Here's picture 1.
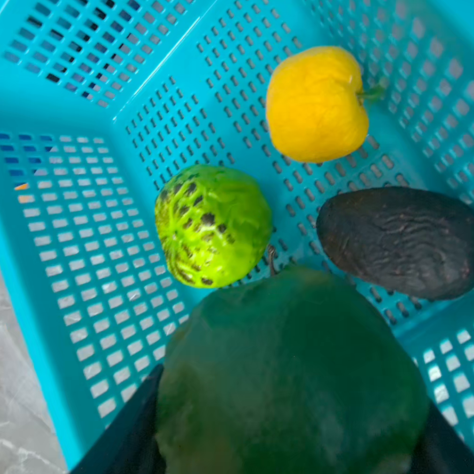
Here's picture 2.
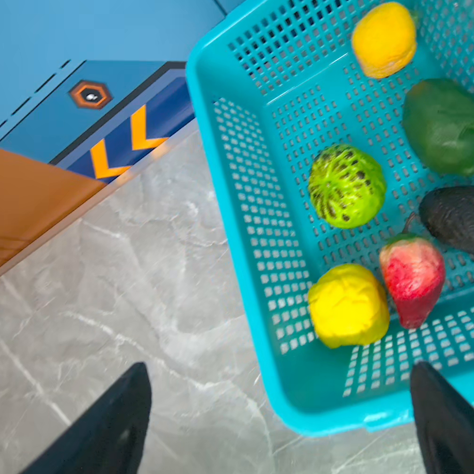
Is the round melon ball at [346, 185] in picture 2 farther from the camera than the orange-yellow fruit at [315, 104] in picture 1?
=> Yes.
